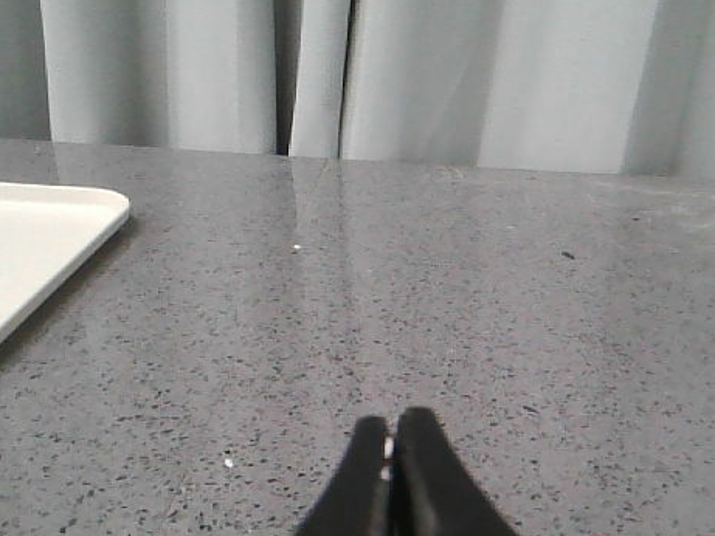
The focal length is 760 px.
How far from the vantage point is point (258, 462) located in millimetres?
266

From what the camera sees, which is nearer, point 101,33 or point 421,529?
point 421,529

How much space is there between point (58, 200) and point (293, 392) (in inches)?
10.20

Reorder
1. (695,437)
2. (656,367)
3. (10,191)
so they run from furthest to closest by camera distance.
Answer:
(10,191), (656,367), (695,437)

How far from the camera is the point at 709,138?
626 millimetres

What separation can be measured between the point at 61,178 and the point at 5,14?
18.5 cm

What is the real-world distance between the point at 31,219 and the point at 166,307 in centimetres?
15.0

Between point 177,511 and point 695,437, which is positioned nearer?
point 177,511

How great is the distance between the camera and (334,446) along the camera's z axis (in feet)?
0.900

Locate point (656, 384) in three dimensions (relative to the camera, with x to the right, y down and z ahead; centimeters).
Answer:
(12.7, 5.0, 32.1)

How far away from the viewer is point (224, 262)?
424 millimetres

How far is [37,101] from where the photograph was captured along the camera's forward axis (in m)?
0.665

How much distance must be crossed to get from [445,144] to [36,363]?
411mm

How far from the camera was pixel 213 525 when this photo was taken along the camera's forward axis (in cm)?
23.7

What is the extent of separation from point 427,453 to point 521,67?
1.854 ft

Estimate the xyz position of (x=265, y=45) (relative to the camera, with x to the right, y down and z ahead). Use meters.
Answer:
(-0.073, -0.177, 0.612)

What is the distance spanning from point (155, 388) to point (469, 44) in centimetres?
41.9

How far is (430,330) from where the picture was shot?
35.9 centimetres

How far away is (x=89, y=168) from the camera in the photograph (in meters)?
0.582

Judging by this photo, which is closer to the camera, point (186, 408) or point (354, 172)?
point (186, 408)

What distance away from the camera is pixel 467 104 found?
63.5 cm

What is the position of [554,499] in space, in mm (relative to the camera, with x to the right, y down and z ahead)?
(65, 77, 252)

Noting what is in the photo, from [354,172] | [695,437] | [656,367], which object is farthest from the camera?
[354,172]
